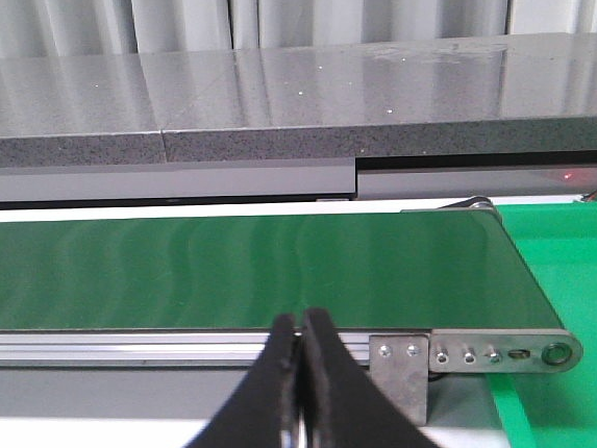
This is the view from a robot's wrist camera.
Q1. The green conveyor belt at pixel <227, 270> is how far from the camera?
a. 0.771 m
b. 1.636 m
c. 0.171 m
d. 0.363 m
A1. d

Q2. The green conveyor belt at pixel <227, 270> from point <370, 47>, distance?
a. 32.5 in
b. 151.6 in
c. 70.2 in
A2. a

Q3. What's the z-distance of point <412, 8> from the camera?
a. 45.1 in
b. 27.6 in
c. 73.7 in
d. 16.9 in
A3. a

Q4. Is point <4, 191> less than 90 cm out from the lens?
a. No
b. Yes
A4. b

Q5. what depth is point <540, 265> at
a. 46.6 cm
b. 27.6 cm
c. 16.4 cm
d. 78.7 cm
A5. a

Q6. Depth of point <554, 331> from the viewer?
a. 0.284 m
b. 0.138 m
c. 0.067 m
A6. a

